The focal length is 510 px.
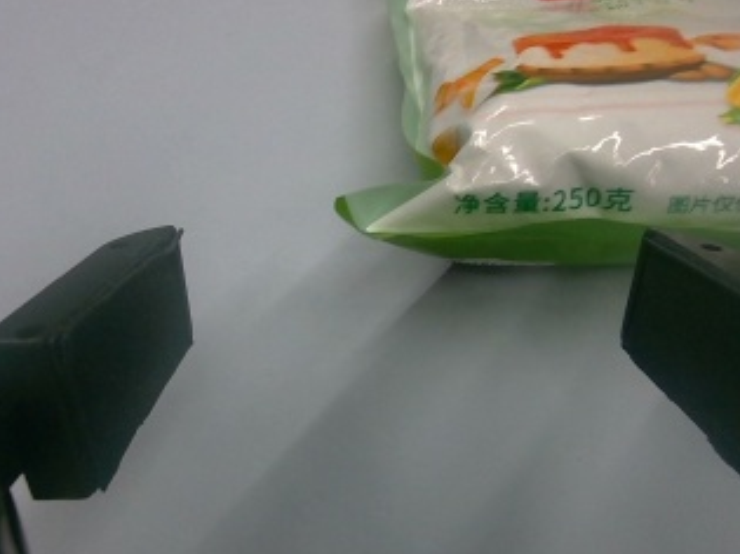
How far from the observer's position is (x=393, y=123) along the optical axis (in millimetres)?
194

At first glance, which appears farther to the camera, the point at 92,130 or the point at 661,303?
the point at 92,130

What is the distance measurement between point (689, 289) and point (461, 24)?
0.334ft

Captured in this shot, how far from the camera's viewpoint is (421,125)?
0.133 metres

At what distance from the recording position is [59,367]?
0.206 ft

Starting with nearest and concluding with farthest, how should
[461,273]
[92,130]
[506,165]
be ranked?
[506,165]
[461,273]
[92,130]

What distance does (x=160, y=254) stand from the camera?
0.283 feet

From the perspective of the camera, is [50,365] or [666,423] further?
[666,423]

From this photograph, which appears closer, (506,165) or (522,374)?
(506,165)

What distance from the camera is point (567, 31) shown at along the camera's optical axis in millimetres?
129

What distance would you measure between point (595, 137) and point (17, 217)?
188 millimetres

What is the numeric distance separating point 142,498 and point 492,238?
0.335ft

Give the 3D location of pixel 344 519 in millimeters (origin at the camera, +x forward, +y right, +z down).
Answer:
(115, -6, 55)

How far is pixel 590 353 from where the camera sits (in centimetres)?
13.3

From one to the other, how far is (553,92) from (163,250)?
0.289 ft

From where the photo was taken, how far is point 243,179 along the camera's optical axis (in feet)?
0.598

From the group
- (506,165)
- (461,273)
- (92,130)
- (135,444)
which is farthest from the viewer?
(92,130)

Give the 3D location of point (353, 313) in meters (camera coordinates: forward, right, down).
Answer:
(0.146, -0.005, 0.010)

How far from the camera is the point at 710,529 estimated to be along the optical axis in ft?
0.354

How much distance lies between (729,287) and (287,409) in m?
0.099

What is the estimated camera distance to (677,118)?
10.5cm

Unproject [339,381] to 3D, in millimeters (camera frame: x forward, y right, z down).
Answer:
(134, -8, 27)
